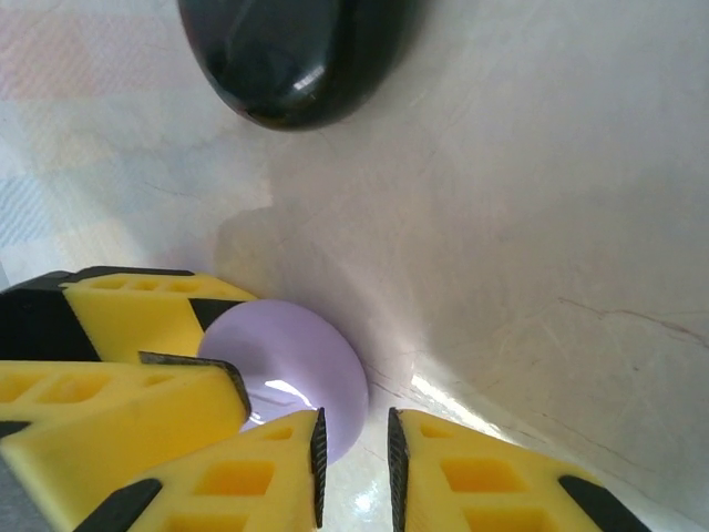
- Can you tell me which is farther away, the point at <155, 164> or the point at <579, 474>?
Options: the point at <155, 164> | the point at <579, 474>
- the point at <155, 164>
- depth of the point at <291, 243>
Options: 11.5 centimeters | 8.1 centimeters | 16.3 centimeters
- 11.5 centimeters
- Please report the distance between the lens and the point at <407, 223>.
Options: 13.4 centimeters | 8.7 centimeters
- 8.7 centimeters
- Depth check: which is nearer the camera, the point at <316, 251> or the point at <75, 510>?
Options: the point at <316, 251> | the point at <75, 510>
- the point at <75, 510>
- Work out how far the point at <61, 313> is from the camera's viewpoint.
Options: 12.4 centimeters | 6.8 centimeters
- 12.4 centimeters
